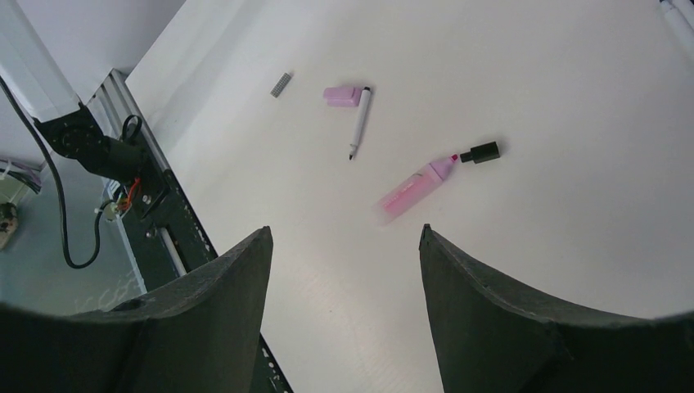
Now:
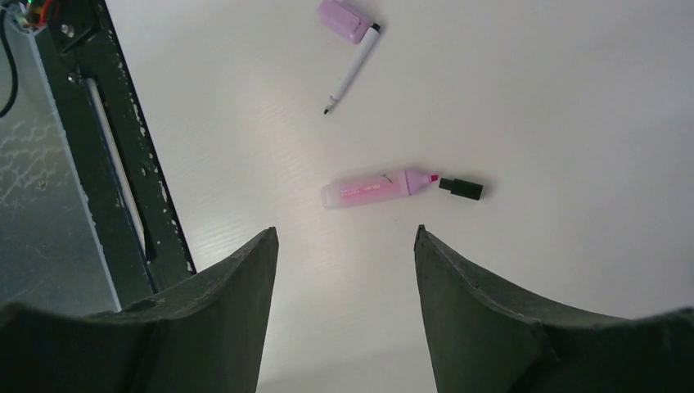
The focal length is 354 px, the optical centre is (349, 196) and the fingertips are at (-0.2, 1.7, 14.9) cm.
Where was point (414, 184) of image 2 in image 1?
[441, 169]
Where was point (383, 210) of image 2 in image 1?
[427, 205]
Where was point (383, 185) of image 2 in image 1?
[415, 181]
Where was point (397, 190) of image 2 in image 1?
[429, 180]
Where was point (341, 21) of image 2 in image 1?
[341, 95]
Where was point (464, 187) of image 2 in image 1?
[482, 151]
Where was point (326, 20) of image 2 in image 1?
[330, 101]
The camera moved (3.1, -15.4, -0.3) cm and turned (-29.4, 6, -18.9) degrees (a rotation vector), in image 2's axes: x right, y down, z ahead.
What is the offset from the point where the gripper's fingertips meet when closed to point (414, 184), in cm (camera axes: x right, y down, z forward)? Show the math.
Match in image 1: (441, 169)
Lens distortion: small
Without the rotation = (441, 169) rotated by (29.4, -6, 18.9) degrees = (451, 0)
Disparity in y = 0 - 184 = -184 px
Pixels from centre = 0 - 196 = -196 px
Depth = (focal length · move down - pixels from centre · move ahead) / disparity = (354 · (-15.4) - (-196) · (-0.3)) / (-184) = (-5451.6 - 58.8) / (-184) = -5510.4 / (-184) = 29.9 cm
Right of the camera = (x - centre x) · depth / focal length = (414 - 349) · 29.9 / 354 = 5.5 cm
Down from the camera = (y - centre y) · depth / focal length = (184 - 196) · 29.9 / 354 = -1.0 cm
From the fingertips = (right, down, depth) - fingertips = (5.5, -1.0, 29.9) - (-0.2, 1.7, 14.9) = (5.7, -2.7, 15.0) cm
Between the fingers? no
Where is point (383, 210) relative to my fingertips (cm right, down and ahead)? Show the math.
Match in image 1: (427, 205)
Lens distortion: small
Without the rotation = (427, 205) rotated by (29.4, -6, 18.9) degrees = (419, 36)
Disparity in y = 36 - 210 = -174 px
Pixels from centre = 36 - 196 = -160 px
Depth = (focal length · move down - pixels from centre · move ahead) / disparity = (354 · (-15.4) - (-160) · (-0.3)) / (-174) = (-5451.6 - 48) / (-174) = -5499.6 / (-174) = 31.6 cm
Right of the camera = (x - centre x) · depth / focal length = (383 - 349) · 31.6 / 354 = 3.0 cm
Down from the camera = (y - centre y) · depth / focal length = (210 - 196) · 31.6 / 354 = 1.2 cm
From the fingertips = (right, down, depth) - fingertips = (3.0, 1.2, 31.6) - (-0.2, 1.7, 14.9) = (3.2, -0.5, 16.7) cm
Between the fingers? no
